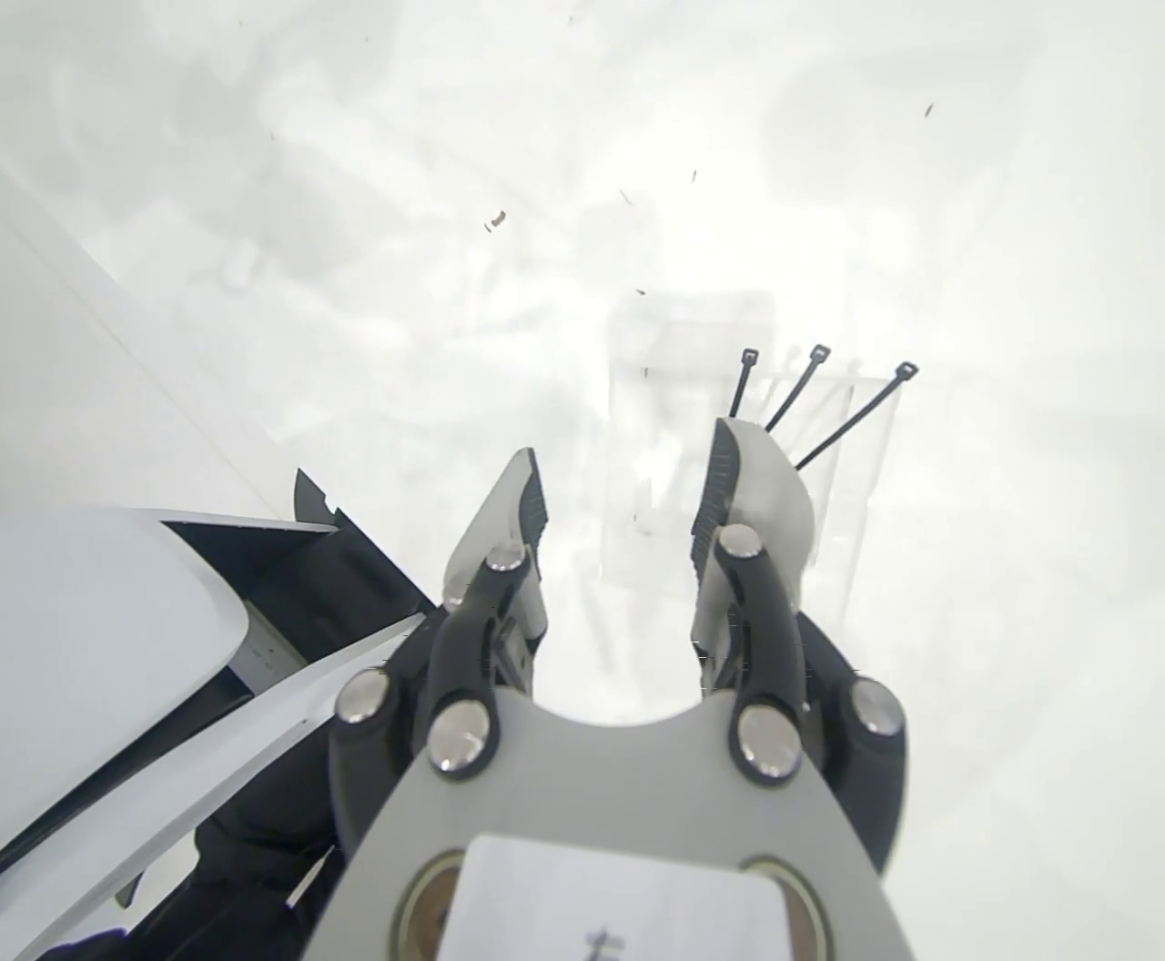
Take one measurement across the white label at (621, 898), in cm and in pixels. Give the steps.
Physical size ≈ 3.6 cm
Opposite edges: (454, 898), (783, 898)
Size in pixels = 783 - 454 = 329 px
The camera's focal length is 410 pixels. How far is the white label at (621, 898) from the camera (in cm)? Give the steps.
Distance from the camera = focal length * physical size / size in pixels = 410 * 3.6 / 329 = 4.5 cm
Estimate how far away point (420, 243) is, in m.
0.202
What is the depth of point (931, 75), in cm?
13.3
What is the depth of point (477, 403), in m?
0.215
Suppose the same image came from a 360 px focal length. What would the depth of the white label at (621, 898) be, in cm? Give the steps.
Distance from the camera = focal length * physical size / size in pixels = 360 * 3.6 / 329 = 3.9 cm
